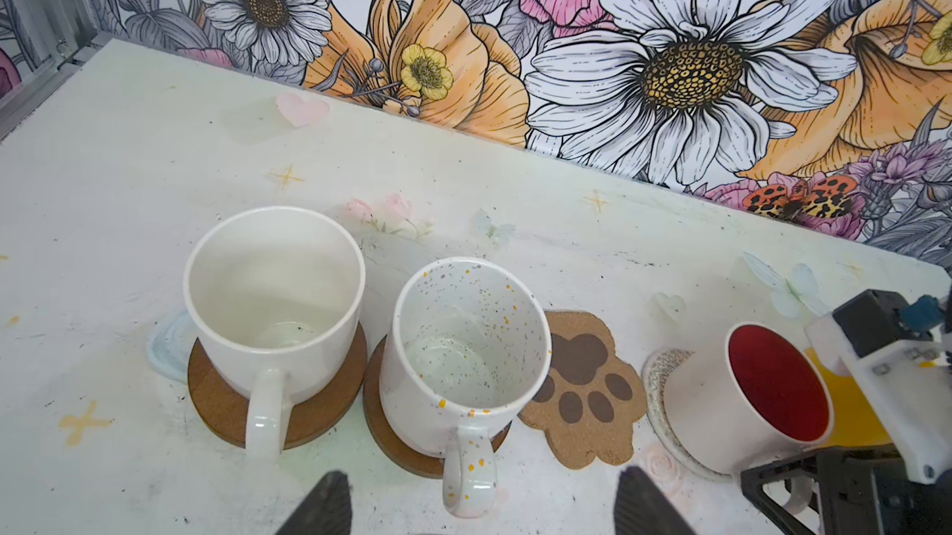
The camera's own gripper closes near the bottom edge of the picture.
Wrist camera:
What is the distance that the fingertips are from the pale patterned disc near (660, 376)? Measure in millimeters. No need to be exact. Answer: 334
Distance the end effector must still advance to come level with the dark brown coaster near (321, 407)? Measure in millimeters. No need to be exact. Answer: 151
Which direction and how far sideways to align the fingertips with the dark brown coaster near (321, 407)? Measure in millimeters. No need to be exact. Count right as positive. Answer: -103
